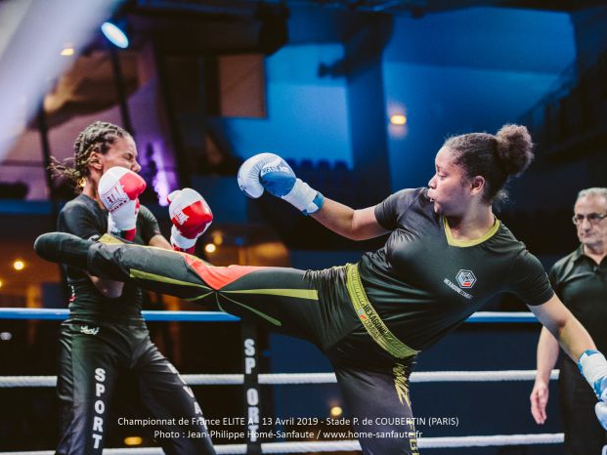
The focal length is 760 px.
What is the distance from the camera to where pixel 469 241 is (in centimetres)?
189

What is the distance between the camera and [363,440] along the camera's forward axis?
1.86 metres

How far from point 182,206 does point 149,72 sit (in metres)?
7.38

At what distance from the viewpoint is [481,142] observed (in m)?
1.95

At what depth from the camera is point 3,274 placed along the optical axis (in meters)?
8.37

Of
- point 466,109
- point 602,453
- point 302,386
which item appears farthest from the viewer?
point 466,109

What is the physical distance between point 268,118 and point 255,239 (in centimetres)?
182

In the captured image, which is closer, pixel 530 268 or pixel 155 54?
pixel 530 268

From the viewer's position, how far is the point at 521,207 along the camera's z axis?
35.0ft

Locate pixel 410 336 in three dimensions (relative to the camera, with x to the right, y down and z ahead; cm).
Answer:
(27, 27, 191)

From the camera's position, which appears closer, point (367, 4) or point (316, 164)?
point (367, 4)

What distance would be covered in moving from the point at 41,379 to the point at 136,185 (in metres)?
0.83

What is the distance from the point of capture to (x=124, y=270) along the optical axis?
6.05 feet

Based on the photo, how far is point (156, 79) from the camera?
906cm

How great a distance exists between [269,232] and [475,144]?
7.68 m

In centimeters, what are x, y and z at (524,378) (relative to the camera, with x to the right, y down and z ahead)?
(85, 58, 294)

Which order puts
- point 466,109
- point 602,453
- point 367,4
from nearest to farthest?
point 602,453
point 367,4
point 466,109

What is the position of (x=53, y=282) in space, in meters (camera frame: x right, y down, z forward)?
(-2.76, 0.61, 8.29)

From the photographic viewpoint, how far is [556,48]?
11.0 metres

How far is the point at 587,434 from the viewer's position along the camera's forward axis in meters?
2.62

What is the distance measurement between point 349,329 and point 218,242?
7.30m

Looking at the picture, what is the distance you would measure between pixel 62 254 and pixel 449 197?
0.97 metres

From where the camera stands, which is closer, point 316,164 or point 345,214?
point 345,214
